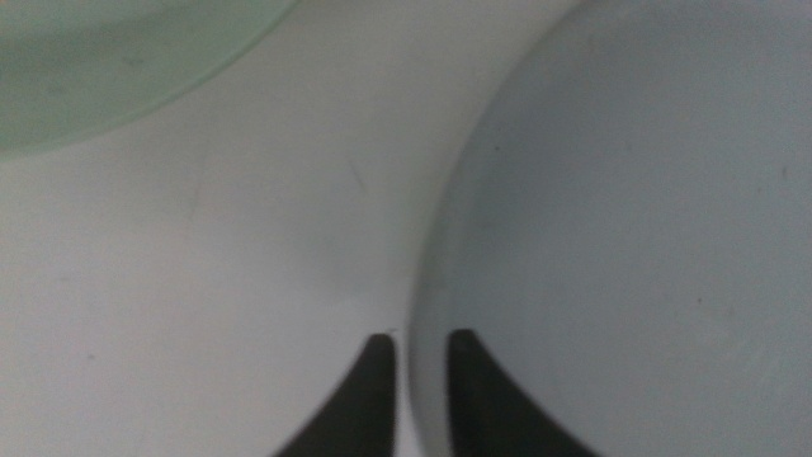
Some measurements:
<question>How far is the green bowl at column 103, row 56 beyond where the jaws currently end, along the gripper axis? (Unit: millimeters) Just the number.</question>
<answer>25</answer>
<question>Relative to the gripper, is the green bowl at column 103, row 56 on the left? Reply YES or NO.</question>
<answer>YES</answer>
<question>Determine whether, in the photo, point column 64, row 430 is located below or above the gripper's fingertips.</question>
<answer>below</answer>
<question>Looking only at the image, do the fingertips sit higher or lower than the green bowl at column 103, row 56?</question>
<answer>lower</answer>
